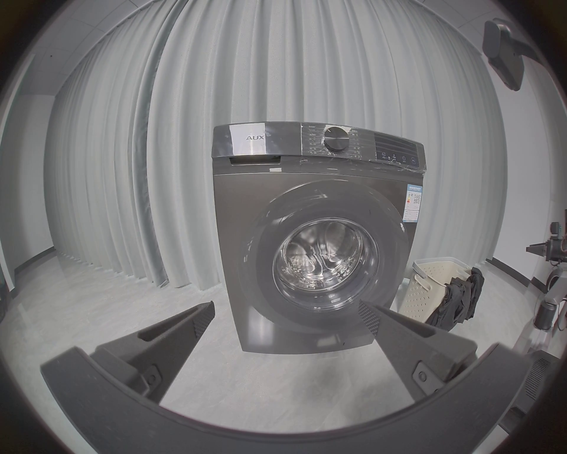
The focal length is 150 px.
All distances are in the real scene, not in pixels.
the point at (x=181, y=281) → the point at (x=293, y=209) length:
105.8 centimeters
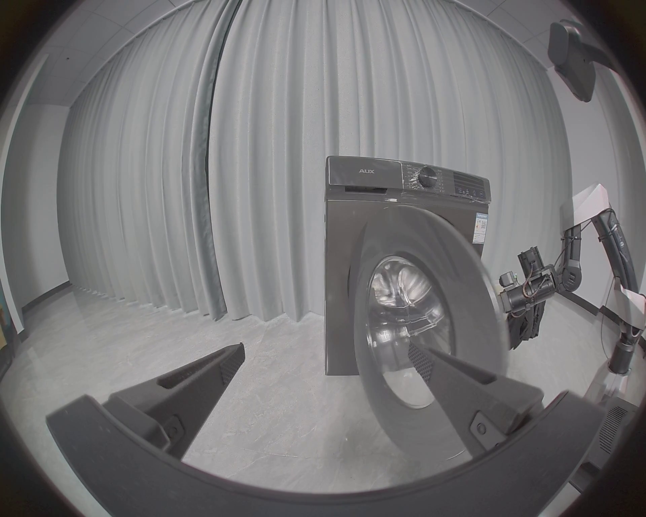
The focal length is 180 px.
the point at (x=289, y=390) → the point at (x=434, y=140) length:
142.6 centimeters
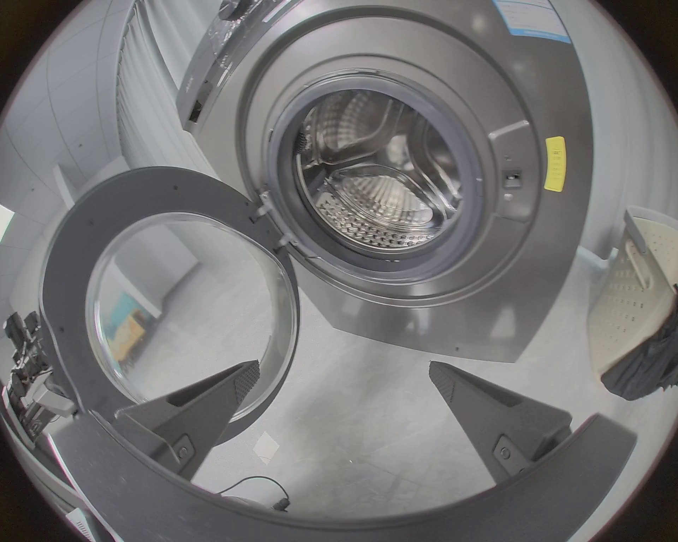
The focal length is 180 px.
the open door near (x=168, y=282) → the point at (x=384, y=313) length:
377.2 centimeters
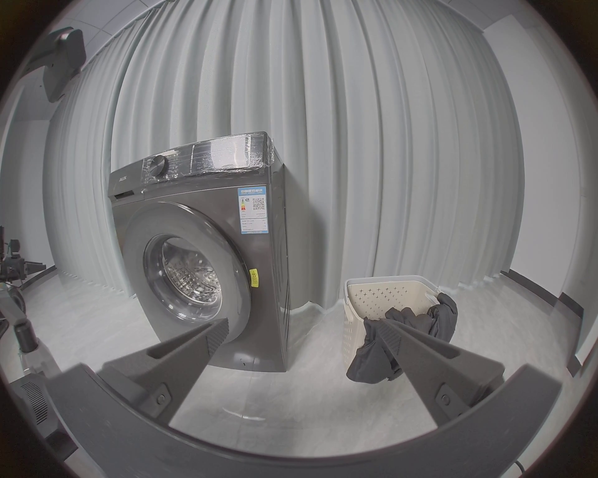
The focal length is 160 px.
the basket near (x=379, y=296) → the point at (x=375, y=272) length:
32.4 centimeters
